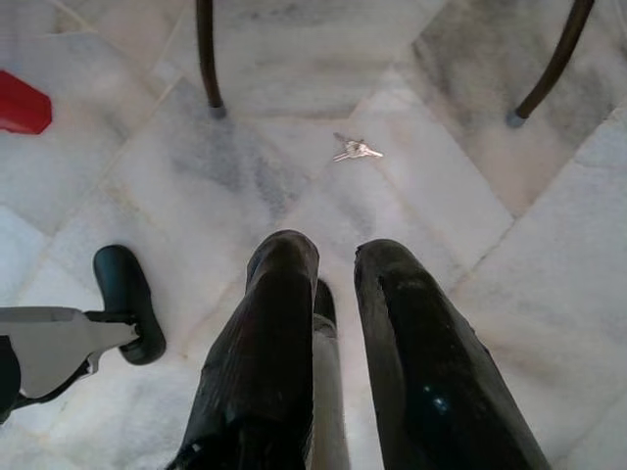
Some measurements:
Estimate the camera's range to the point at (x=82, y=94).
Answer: ~64.5 centimetres
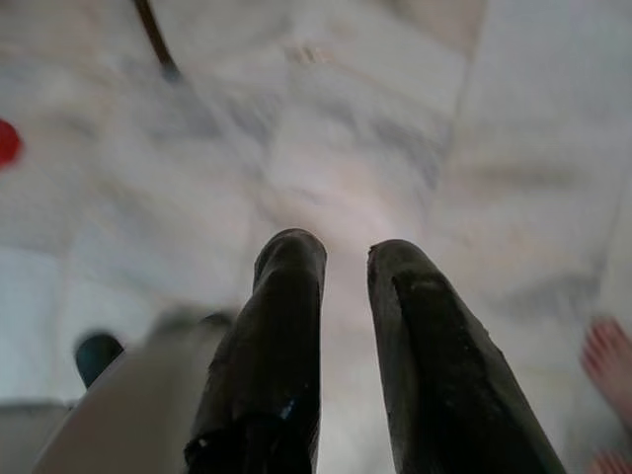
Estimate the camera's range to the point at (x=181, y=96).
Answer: ~66.3 centimetres
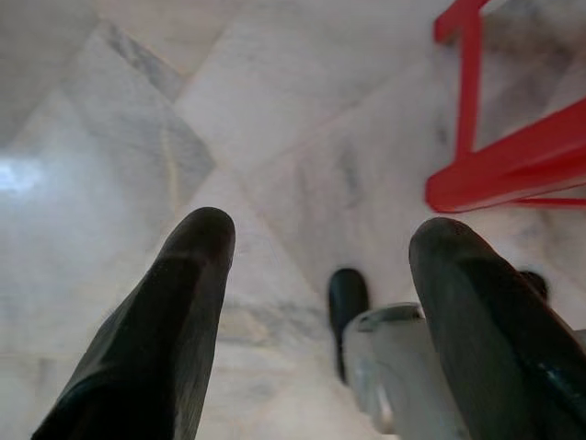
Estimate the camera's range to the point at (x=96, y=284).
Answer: ~67.8 centimetres
